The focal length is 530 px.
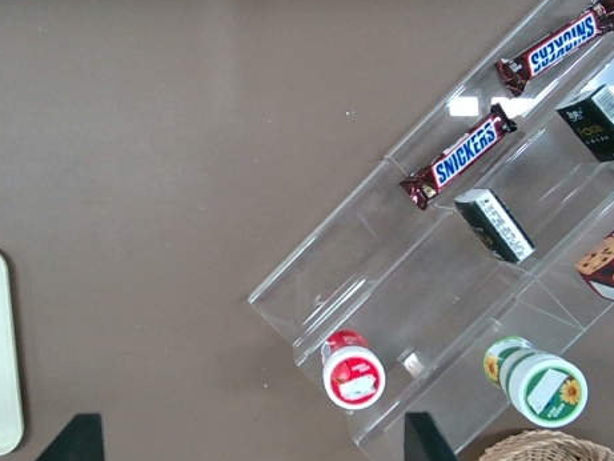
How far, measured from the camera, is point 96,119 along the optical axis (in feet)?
1.935

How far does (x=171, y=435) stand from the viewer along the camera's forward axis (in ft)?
2.026

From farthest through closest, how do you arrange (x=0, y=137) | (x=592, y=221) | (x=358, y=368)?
(x=0, y=137)
(x=592, y=221)
(x=358, y=368)

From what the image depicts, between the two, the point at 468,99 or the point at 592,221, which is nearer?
the point at 592,221

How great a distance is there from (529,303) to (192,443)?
407 millimetres

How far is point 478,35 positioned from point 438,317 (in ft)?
1.064

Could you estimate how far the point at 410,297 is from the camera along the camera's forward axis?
0.614 metres

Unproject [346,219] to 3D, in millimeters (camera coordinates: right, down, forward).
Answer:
(46, -13, 610)

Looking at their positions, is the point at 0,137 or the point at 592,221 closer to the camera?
the point at 592,221

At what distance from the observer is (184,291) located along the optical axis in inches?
23.88

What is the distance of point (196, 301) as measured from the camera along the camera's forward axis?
1.995 feet

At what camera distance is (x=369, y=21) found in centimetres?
60.0

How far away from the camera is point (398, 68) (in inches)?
23.85

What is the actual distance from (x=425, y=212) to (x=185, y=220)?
0.274 m

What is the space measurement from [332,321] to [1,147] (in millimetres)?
421

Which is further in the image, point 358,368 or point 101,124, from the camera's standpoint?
point 101,124

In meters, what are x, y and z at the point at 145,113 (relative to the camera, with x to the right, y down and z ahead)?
(-0.182, -0.131, 0.592)

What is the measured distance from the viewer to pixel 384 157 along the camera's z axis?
608mm

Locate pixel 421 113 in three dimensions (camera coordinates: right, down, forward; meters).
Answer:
(0.131, -0.133, 0.610)

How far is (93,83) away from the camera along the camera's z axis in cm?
58.8

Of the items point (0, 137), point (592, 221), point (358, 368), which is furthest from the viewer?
point (0, 137)

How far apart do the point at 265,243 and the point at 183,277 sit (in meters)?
0.104

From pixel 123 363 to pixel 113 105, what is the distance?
295mm
